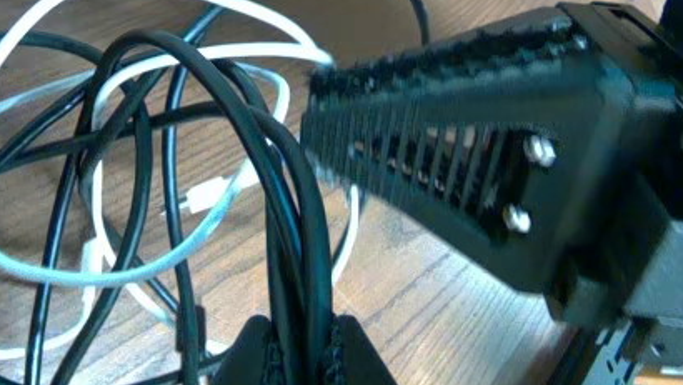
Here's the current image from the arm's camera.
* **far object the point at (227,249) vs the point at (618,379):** point at (618,379)
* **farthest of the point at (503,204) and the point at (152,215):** point at (152,215)
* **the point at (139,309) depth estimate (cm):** 23.9
